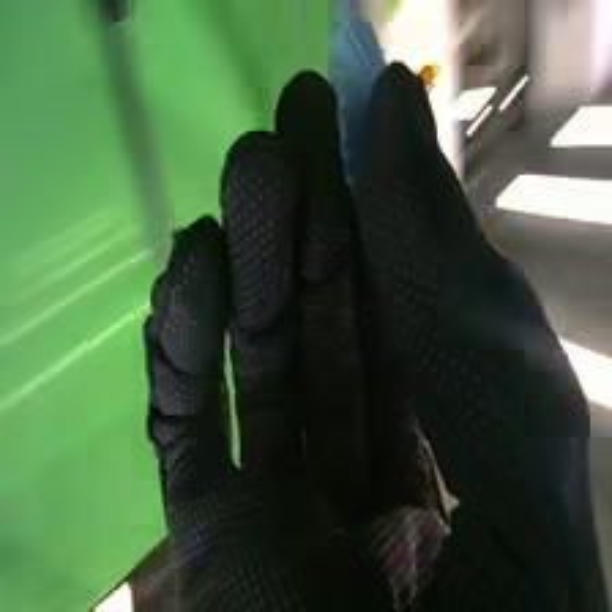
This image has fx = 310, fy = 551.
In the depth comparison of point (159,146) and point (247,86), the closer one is point (159,146).
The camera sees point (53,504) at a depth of 104 centimetres.
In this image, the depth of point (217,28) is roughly 112 centimetres.
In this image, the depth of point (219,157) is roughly 119 centimetres.
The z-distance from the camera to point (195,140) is 112 centimetres.
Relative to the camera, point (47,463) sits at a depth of 101 centimetres.
